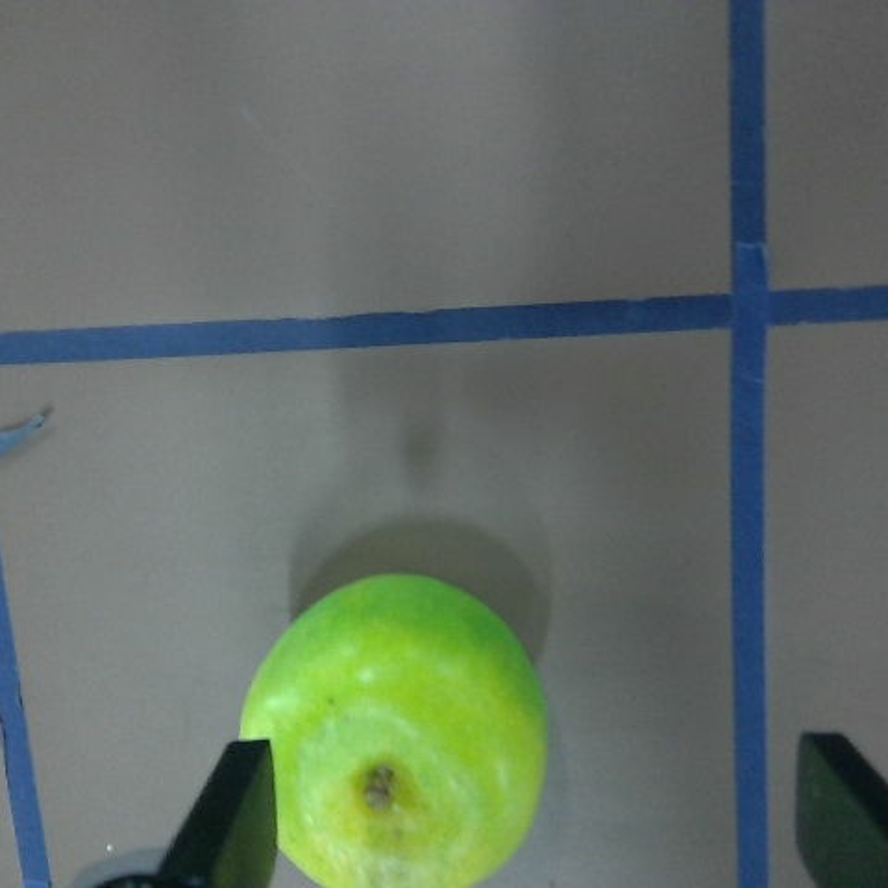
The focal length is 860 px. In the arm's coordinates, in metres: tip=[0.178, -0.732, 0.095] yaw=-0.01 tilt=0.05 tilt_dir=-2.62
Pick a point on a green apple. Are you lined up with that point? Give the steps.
Green apple: at (394, 703)
Going straight down, the gripper lands at: (521, 588)
Error right in the picture ≈ -0.032 m
Error up in the picture ≈ -0.011 m
Picture right, in the arm's axes = (cos(yaw), sin(yaw)) = (cos(-0.01), sin(-0.01)) = (1.000, -0.010)
Picture up, in the arm's axes = (-sin(yaw), cos(yaw)) = (0.010, 1.000)
Move = error right × picture right + error up × picture up = -0.032 × (1.000, -0.010) + (-0.011) × (0.010, 1.000) = (-0.032, -0.011) m
Target = tip + move = (0.178, -0.732) + (-0.032, -0.011) = (0.146, -0.743) m
Distance to move = √((-0.032)² + (-0.011)²) = 0.034 m
Lined up (within 0.02 m)? 0.034 ≥ 0.02, so no
